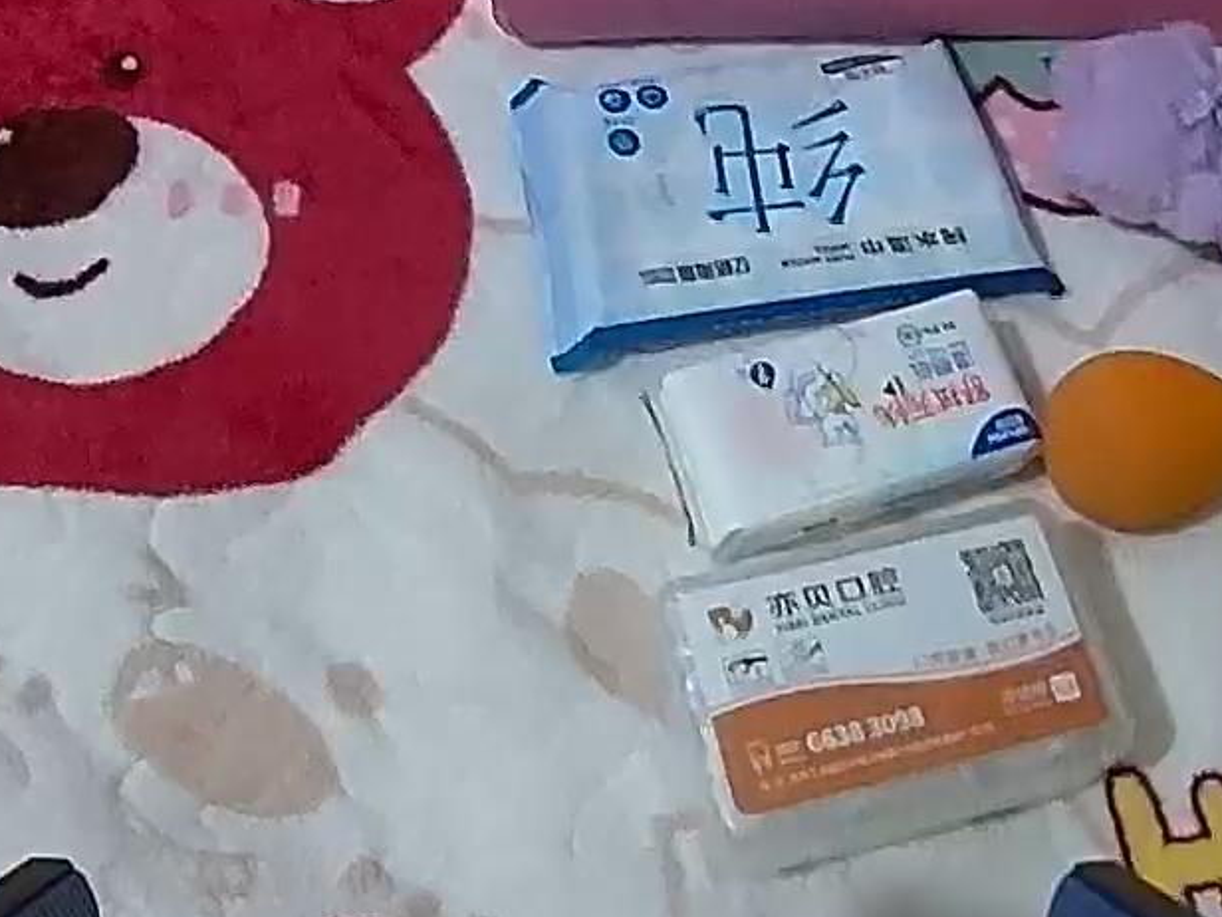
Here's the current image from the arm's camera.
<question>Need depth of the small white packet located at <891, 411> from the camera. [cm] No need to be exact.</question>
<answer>32 cm</answer>
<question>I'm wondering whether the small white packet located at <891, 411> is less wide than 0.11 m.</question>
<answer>yes</answer>
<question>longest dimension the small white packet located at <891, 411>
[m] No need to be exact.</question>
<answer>0.08 m</answer>
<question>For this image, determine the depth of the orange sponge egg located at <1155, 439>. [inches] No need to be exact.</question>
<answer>12 in</answer>
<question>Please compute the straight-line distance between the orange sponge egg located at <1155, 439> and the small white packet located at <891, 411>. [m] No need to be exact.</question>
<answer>0.06 m</answer>
